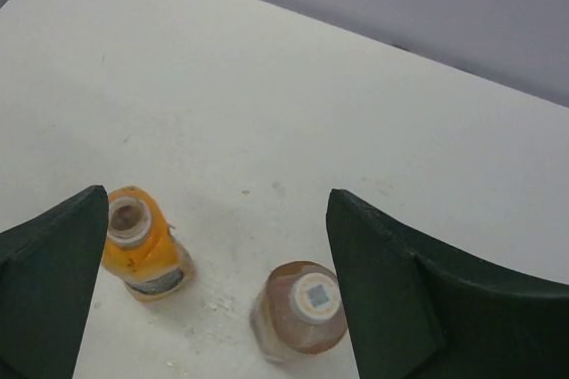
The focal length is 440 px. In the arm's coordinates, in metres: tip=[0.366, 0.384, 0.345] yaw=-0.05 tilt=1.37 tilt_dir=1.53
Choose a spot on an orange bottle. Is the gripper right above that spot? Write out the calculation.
Orange bottle: pixel (146, 257)
Spot straight below the gripper: (230, 313)
Error right in the image ≈ -0.054 m
Error up in the image ≈ 0.015 m
Image right, in the arm's axes = (cos(yaw), sin(yaw)) = (cos(-0.05), sin(-0.05)) = (0.999, -0.050)
Image up, in the arm's axes = (-sin(yaw), cos(yaw)) = (0.050, 0.999)
Move = error right × image right + error up × image up = -0.054 × (0.999, -0.050) + 0.015 × (0.050, 0.999) = (-0.053, 0.018) m
Goal = tip + move = (0.366, 0.384) + (-0.053, 0.018) = (0.313, 0.402) m
Length of the move = √((-0.053)² + 0.018²) = 0.056 m
Lined up (within 0.02 m)? 0.056 ≥ 0.02, so no
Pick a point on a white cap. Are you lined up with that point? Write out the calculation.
White cap: pixel (315, 294)
Spot straight below the gripper: (230, 313)
Error right in the image ≈ 0.057 m
Error up in the image ≈ -0.009 m (as if seen from straight overhead; perspective puts the point's pixel above the landing spot)
Image right, in the arm's axes = (cos(yaw), sin(yaw)) = (cos(-0.05), sin(-0.05)) = (0.999, -0.050)
Image up, in the arm's axes = (-sin(yaw), cos(yaw)) = (0.050, 0.999)
Move = error right × image right + error up × image up = 0.057 × (0.999, -0.050) + (-0.009) × (0.050, 0.999) = (0.056, -0.012) m
Goal = tip + move = (0.366, 0.384) + (0.056, -0.012) = (0.422, 0.372) m
Length of the move = √(0.056² + (-0.012)²) = 0.057 m
Lined up (within 0.02 m)? 0.057 ≥ 0.02, so no
